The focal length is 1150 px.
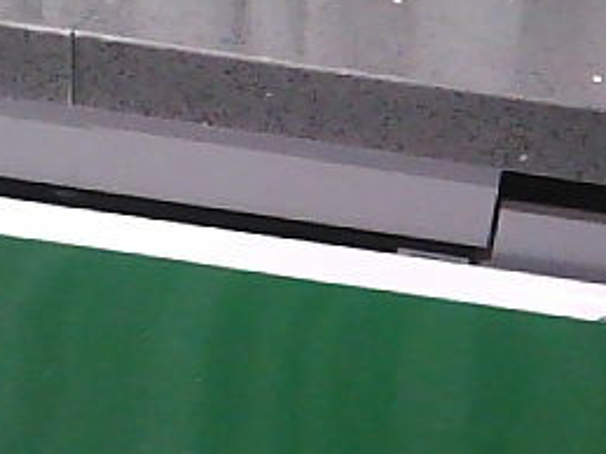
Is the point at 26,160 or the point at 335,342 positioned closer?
the point at 335,342

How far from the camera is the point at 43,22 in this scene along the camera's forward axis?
591 millimetres

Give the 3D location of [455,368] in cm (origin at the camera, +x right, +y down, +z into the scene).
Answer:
(4.9, 4.6, 36.9)

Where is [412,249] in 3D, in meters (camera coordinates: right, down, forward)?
(0.060, 0.012, 0.620)

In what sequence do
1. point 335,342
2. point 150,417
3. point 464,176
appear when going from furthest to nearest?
point 464,176 → point 335,342 → point 150,417

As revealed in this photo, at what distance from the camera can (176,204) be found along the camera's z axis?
62.4 cm

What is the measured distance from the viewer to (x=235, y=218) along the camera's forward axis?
0.625m

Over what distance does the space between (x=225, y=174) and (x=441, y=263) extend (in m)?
0.123

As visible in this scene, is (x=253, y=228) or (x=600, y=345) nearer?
(x=600, y=345)

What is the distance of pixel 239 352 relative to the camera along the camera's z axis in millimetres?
368

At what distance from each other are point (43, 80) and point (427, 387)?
31.5 centimetres

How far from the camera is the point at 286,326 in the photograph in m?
0.385

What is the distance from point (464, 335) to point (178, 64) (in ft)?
0.827

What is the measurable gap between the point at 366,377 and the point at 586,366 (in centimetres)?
7.6

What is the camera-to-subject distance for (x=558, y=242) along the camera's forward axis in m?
0.604

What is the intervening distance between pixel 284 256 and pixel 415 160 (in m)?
0.084

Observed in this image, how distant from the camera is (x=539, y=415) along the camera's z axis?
1.146 ft

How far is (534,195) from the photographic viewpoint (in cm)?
59.8

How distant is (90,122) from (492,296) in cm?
22.6

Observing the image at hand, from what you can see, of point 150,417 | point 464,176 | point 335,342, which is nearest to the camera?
point 150,417

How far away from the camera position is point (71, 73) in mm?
589

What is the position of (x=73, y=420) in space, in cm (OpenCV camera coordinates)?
(-6.5, 5.5, 32.8)
